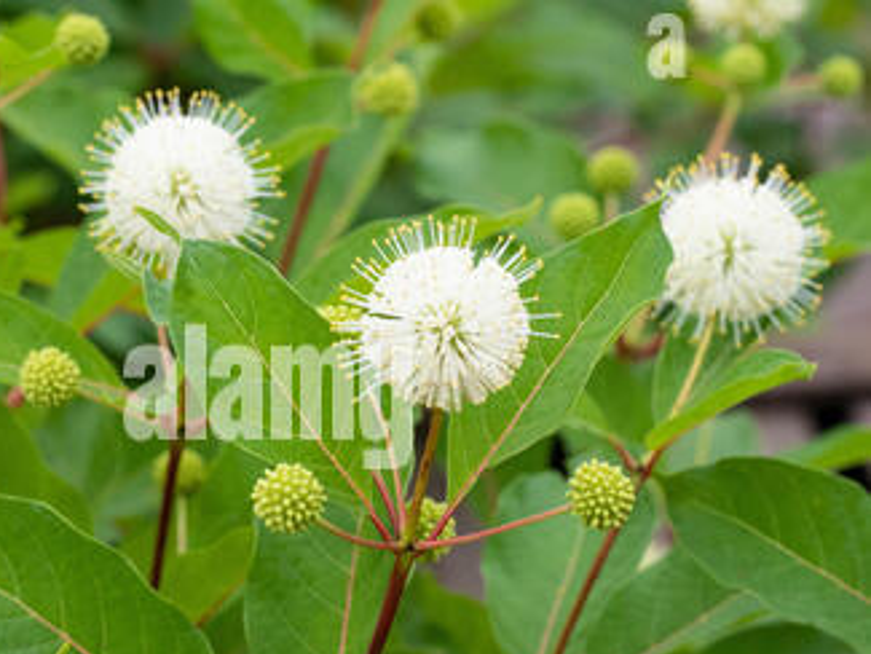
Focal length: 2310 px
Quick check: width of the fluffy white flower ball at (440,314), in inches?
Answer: Around 1.3 inches.
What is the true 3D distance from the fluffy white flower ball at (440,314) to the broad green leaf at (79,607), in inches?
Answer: Around 3.5 inches.
